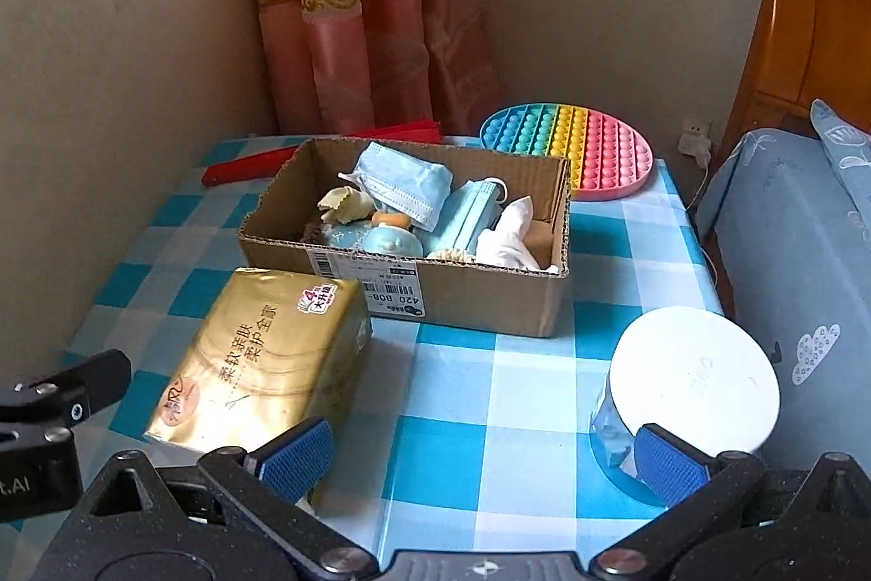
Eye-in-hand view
Of the face mask at column 401, row 182 and the gold tissue pack, the one farther from the camera is the face mask.
From the face mask at column 401, row 182 to the gold tissue pack at column 271, row 359 it is 17.5 centimeters.
The width across the face mask at column 401, row 182 works out to 4.8 centimeters.
From the viewpoint of this photo, the cardboard box at column 517, row 302 is 30.5 centimeters away.
